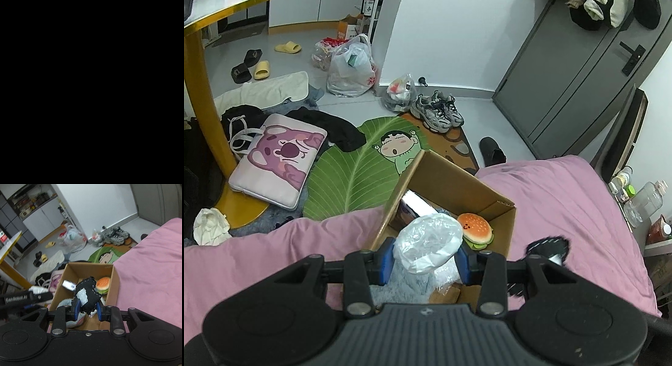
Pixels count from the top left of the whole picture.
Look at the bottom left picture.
The burger plush at pixel (103, 285) sits 11.7 inches from the camera.
The point at (67, 256) sits 53.8 inches from the camera.
The point at (124, 209) sits 47.2 inches from the camera.
The point at (102, 257) sits 43.5 inches from the camera.
